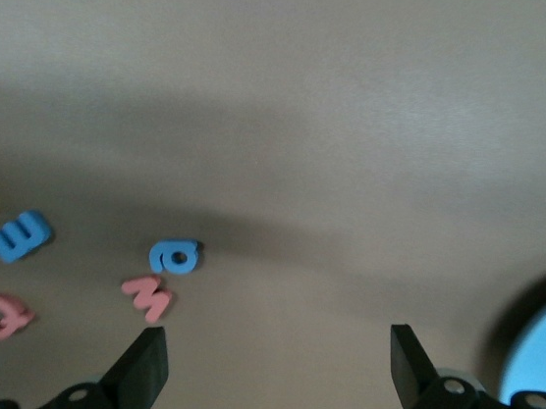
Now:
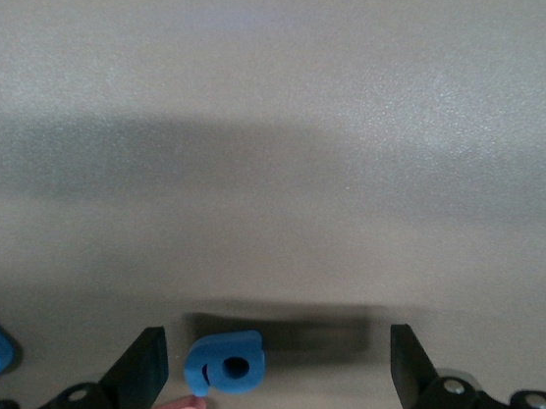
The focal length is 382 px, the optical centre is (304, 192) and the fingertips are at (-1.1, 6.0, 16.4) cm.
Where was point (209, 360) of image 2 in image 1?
[164, 251]
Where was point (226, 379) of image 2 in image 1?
[173, 264]
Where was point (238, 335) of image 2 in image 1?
[181, 241]
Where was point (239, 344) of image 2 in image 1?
[182, 245]
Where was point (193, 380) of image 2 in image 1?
[154, 261]
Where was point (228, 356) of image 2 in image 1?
[175, 251]
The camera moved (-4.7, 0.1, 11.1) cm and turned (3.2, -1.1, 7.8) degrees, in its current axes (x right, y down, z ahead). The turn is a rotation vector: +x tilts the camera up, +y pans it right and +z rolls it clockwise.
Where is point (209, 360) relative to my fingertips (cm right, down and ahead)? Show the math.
Same point in image 1: (164, 251)
Lens distortion: small
Without the rotation = (164, 251) rotated by (-3.2, 1.1, -7.8) degrees = (181, 291)
Parallax in y = 291 - 360 = -69 px
Pixels from centre = 291 - 192 = 99 px
Depth = (focal length * move down - pixels from centre * move ahead) / parallax = (382 * 0.1 - 99 * 11.1) / (-69) = (38.2 - 1098.9) / (-69) = -1060.7 / (-69) = 15.4 cm
Right of the camera = (x - centre x) * depth / focal length = (209 - 304) * 15.4 / 382 = -3.8 cm
Down from the camera = (y - centre y) * depth / focal length = (360 - 192) * 15.4 / 382 = 6.8 cm
Offset = (right, down, depth) - fingertips = (-3.8, 6.8, 15.4) - (-1.1, 6.0, 16.4) = (-2.7, 0.8, -1.0) cm
Would the fingertips close on that exact spot? maybe
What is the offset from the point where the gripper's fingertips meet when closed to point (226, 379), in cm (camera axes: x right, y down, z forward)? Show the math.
Same point in image 1: (173, 264)
Lens distortion: small
Without the rotation = (173, 264) rotated by (-3.2, 1.1, -7.8) degrees = (192, 303)
Parallax in y = 303 - 379 = -76 px
Pixels from centre = 303 - 192 = 111 px
Depth = (focal length * move down - pixels from centre * move ahead) / parallax = (382 * 0.1 - 111 * 11.1) / (-76) = (38.2 - 1232.1) / (-76) = -1193.9 / (-76) = 15.7 cm
Right of the camera = (x - centre x) * depth / focal length = (226 - 304) * 15.7 / 382 = -3.2 cm
Down from the camera = (y - centre y) * depth / focal length = (379 - 192) * 15.7 / 382 = 7.7 cm
Offset = (right, down, depth) - fingertips = (-3.2, 7.7, 15.7) - (-1.1, 6.0, 16.4) = (-2.1, 1.7, -0.7) cm
Would the fingertips close on that exact spot? maybe
